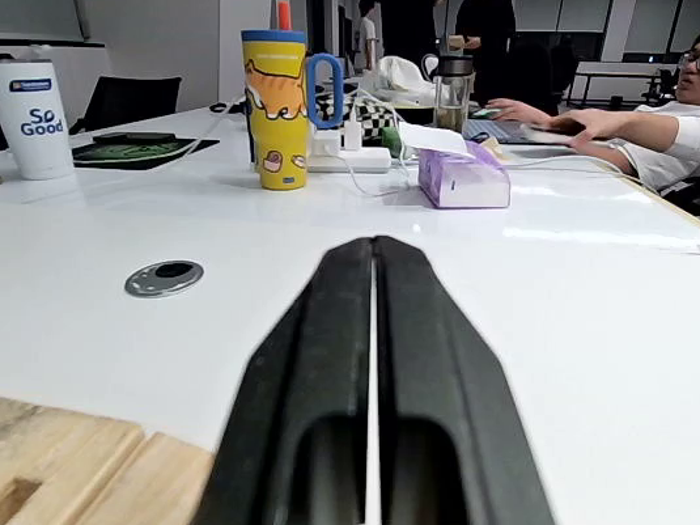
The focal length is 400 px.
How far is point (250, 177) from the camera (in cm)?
63.7
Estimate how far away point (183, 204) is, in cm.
50.8
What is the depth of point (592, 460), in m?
0.182
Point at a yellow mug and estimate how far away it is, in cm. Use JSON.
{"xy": [279, 75], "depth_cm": 51.3}
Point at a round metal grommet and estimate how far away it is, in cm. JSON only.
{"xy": [170, 278], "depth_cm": 32.5}
